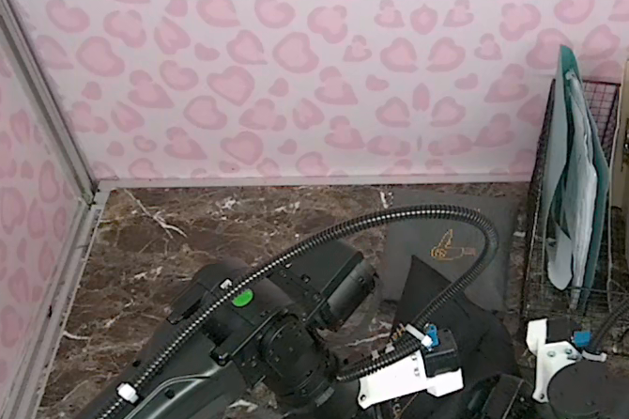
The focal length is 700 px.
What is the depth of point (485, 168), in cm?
126.4
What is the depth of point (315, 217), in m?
1.199
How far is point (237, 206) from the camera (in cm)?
120.9
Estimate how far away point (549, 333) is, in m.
0.707
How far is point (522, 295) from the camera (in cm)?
106.7
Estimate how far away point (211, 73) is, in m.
1.111
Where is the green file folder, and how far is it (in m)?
(578, 232), 0.919 m
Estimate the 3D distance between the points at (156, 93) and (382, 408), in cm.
75.6
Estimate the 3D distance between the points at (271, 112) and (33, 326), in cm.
51.1
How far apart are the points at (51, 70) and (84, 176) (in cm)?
21.1
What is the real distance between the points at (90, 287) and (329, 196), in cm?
41.4
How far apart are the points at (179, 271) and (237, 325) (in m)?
0.683
